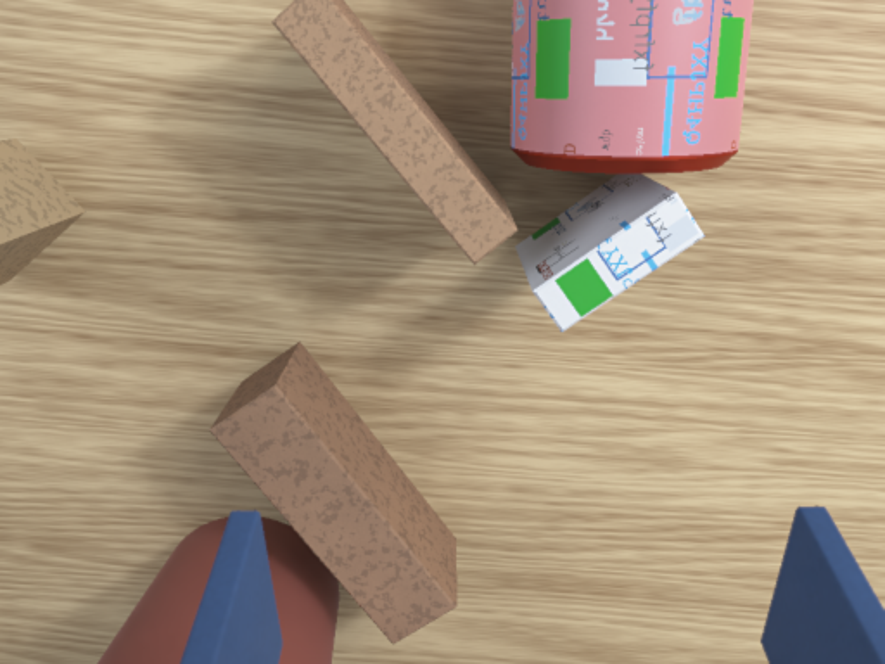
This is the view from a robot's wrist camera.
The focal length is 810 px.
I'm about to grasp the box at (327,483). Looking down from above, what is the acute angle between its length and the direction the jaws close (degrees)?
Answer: ~56 degrees
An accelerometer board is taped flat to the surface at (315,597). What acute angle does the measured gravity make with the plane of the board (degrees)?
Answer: ~3 degrees
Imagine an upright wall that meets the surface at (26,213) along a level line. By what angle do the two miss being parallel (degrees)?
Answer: ~0 degrees
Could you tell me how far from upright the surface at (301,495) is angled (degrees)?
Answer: ~90 degrees
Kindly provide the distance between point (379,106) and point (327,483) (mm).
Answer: ~121 mm
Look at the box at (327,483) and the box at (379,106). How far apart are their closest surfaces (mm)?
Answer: ~74 mm
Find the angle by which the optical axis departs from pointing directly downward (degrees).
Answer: ~18 degrees
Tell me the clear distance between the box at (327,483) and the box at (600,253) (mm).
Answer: ~84 mm
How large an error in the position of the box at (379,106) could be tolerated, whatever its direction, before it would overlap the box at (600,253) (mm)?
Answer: ~15 mm
